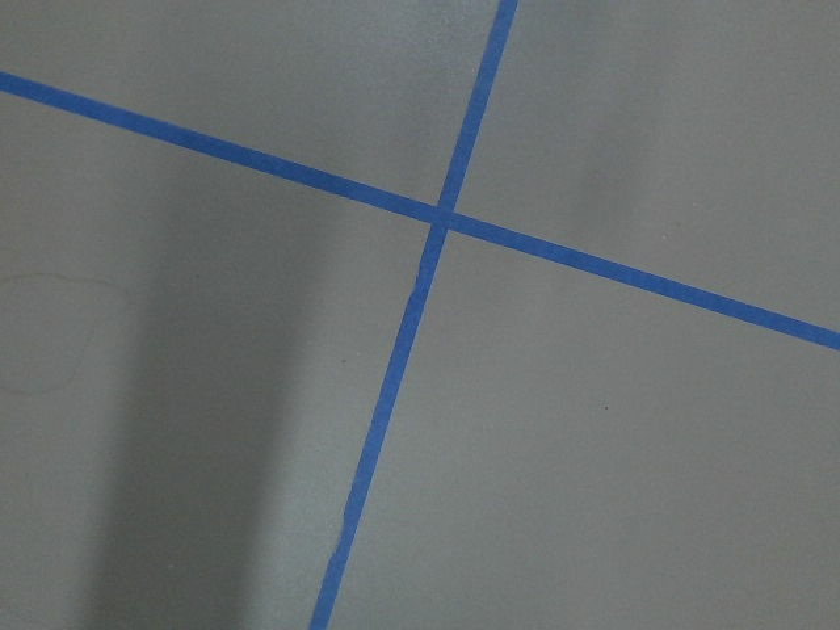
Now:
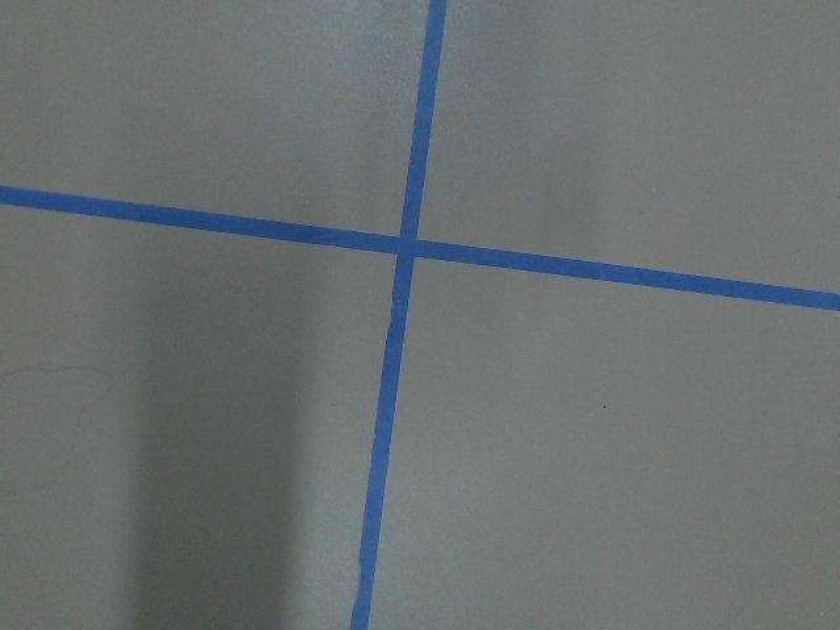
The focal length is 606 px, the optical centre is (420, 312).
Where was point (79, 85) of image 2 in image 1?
out of view
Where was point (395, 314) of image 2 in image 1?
[419, 282]
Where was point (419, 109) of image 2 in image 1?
[478, 82]
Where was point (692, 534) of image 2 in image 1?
[667, 544]
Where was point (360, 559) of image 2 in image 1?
[344, 514]
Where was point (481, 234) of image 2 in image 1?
[517, 218]
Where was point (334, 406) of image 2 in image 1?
[343, 362]
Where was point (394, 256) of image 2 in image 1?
[428, 225]
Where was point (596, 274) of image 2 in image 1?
[623, 278]
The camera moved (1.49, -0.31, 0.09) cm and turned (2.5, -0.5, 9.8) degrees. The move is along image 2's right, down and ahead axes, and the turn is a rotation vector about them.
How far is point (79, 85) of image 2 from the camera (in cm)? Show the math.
Match in image 1: out of view, so can't triangulate
Depth ≈ 33.2 cm
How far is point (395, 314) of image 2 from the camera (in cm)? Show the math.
Match in image 1: (419, 282)
Lens distortion: small
With the camera's turn undone = (419, 282) rotated by (-2.5, 0.5, -9.8) degrees = (421, 308)
Parallax in x = 421 - 395 = 26 px
Pixels from centre = 421 - 420 = 1 px
Depth = (focal length * move right - pixels from centre * move ahead) / parallax = (606 * 1.49 - 1 * 0.09) / 26 = (902.94 - 0.09) / 26 = 902.85 / 26 = 34.7 cm
